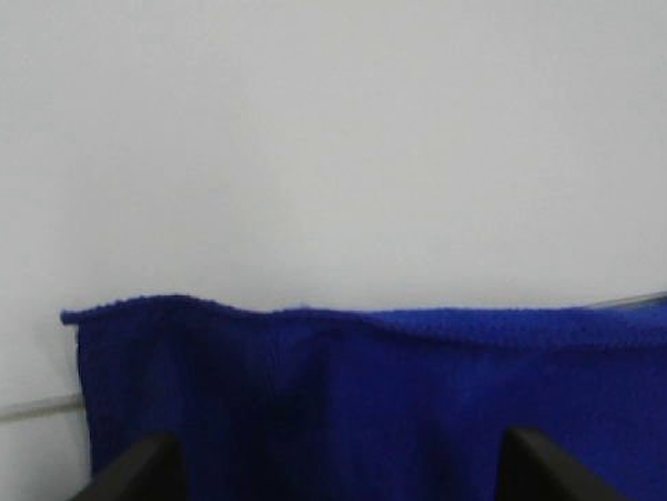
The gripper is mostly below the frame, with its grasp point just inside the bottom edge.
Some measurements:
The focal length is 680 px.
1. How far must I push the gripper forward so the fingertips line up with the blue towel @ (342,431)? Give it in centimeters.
4.7
